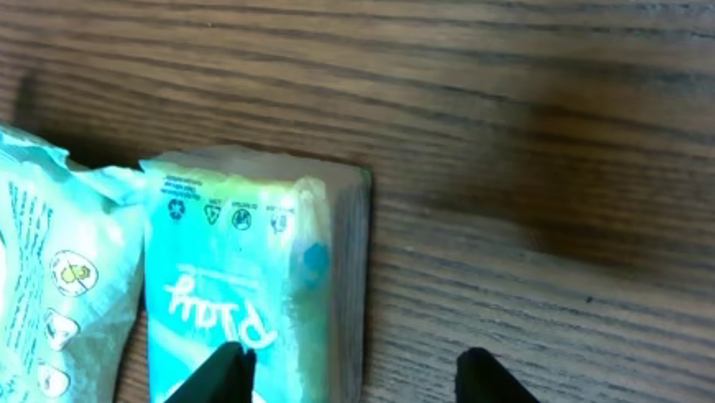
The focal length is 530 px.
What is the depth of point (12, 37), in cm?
17.1
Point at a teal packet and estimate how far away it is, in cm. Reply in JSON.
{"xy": [258, 217], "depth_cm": 11.1}
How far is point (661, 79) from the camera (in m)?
0.106
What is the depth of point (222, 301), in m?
0.117
